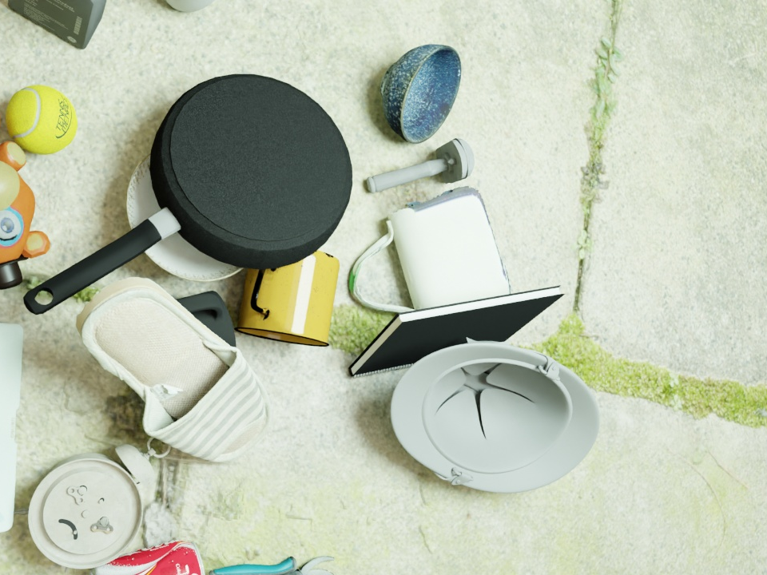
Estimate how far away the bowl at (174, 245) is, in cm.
75.4
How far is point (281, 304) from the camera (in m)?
0.717
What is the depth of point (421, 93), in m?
0.826
